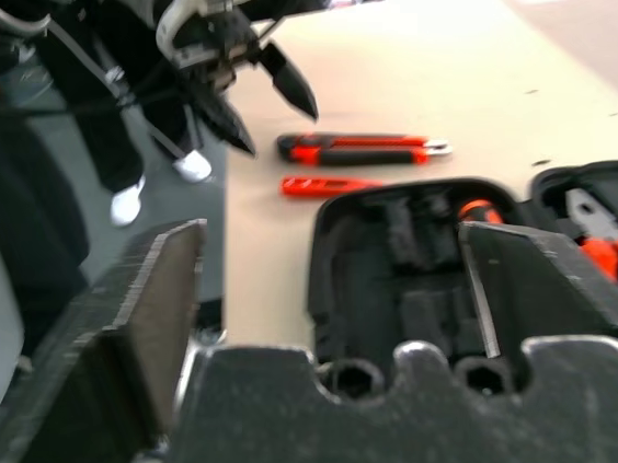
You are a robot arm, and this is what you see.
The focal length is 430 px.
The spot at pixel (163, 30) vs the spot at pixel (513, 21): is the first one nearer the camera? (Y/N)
Y
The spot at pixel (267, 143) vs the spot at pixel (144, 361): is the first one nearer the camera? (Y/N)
N
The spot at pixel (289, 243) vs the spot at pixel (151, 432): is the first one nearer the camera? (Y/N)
N
